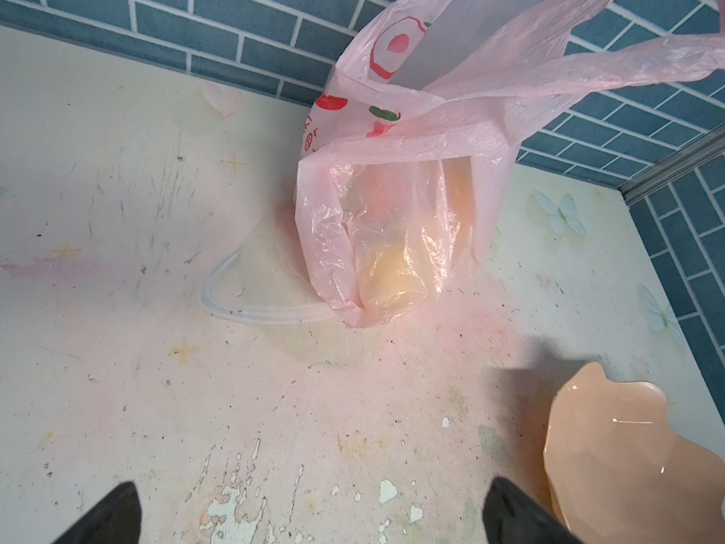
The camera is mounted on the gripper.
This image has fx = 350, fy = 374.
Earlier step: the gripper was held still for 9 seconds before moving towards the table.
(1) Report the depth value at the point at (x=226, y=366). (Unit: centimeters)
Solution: 31.7
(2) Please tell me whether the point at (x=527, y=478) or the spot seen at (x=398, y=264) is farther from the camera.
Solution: point at (x=527, y=478)
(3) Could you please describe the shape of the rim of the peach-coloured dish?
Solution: Its rim is wavy and uneven, with a small pointed bump.
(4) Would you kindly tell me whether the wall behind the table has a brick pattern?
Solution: Yes, the wall has a brick pattern with pale lines.
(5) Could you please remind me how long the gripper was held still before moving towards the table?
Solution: 9 seconds
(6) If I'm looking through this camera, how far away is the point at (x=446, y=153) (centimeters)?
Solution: 29.5
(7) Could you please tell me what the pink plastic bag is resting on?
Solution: The worn, pale tabletop
